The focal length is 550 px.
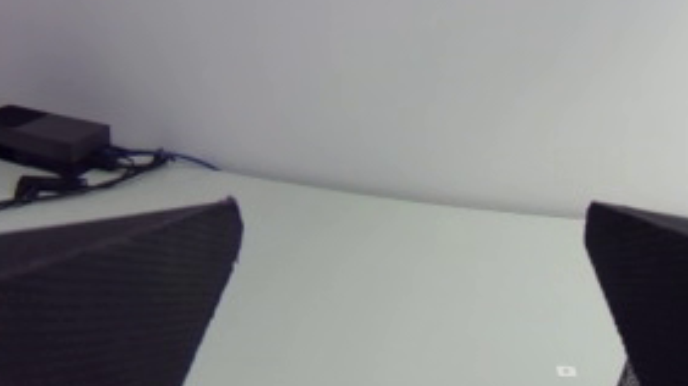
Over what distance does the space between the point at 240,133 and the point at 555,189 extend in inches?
19.62

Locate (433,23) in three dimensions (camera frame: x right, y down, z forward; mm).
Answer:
(124, -237, 744)

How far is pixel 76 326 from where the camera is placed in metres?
0.063

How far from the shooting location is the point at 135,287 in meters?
0.075

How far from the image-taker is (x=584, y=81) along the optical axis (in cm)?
73.5

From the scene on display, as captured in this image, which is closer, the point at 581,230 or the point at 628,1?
the point at 628,1

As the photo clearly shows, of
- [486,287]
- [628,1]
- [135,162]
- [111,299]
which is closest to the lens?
[111,299]

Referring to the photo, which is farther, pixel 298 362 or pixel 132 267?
pixel 298 362

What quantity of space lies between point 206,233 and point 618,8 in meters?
0.764

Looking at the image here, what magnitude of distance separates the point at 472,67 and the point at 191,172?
46.7 centimetres

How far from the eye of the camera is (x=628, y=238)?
0.087m

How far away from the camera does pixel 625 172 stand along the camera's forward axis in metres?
0.775

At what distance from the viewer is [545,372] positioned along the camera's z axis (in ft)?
1.556

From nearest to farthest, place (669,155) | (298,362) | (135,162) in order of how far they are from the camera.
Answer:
(298,362)
(669,155)
(135,162)

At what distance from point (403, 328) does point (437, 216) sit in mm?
286

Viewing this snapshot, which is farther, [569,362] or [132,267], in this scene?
[569,362]

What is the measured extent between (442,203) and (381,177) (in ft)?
0.337

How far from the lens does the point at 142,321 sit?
0.252 feet

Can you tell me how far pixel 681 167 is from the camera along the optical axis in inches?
29.69

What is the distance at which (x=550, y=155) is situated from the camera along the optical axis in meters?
0.787

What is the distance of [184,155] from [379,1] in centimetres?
40.2

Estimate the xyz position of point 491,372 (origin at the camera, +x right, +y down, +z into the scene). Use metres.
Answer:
(0.128, 0.169, 0.477)

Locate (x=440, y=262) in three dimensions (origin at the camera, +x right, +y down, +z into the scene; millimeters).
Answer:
(115, 87, 668)
